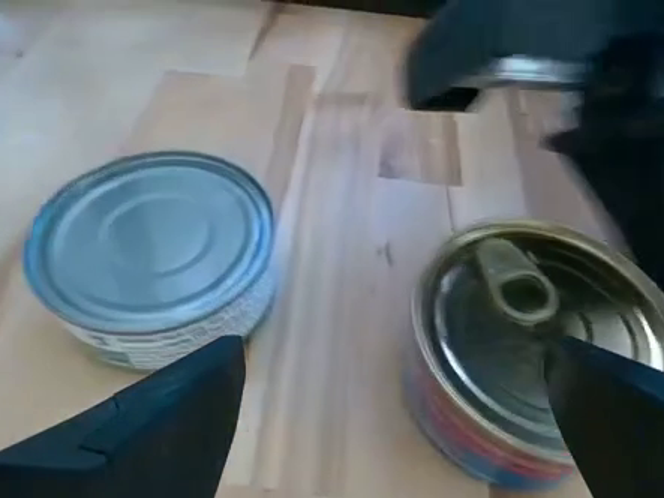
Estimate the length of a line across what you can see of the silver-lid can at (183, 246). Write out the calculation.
Real size: about 8.1 cm
Endpoints: (39, 300), (271, 214)
Size in pixels = sqrt((271 - 39)^2 + (300 - 214)^2) = 247 px
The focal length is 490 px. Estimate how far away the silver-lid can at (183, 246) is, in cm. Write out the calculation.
Depth = focal length * real size / size in pixels = 490 * 8.1 / 247 = 16.1 cm
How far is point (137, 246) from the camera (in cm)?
17.0
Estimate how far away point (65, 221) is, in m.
0.171
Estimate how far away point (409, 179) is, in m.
0.250
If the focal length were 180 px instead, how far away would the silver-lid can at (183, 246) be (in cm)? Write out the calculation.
Depth = focal length * real size / size in pixels = 180 * 8.1 / 247 = 5.9 cm
